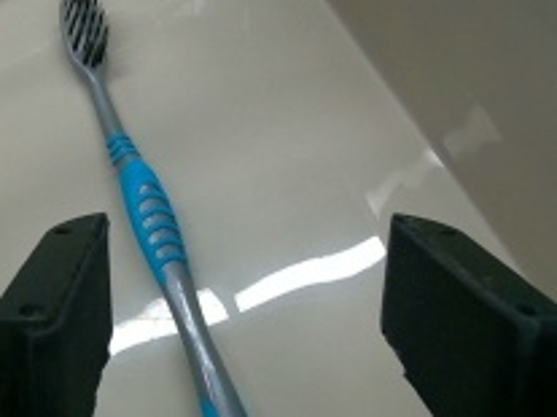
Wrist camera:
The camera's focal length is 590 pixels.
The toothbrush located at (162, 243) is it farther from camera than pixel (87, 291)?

Yes.

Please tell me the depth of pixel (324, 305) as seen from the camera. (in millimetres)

Somewhere near 170 mm.

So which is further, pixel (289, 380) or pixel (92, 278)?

It would be pixel (289, 380).

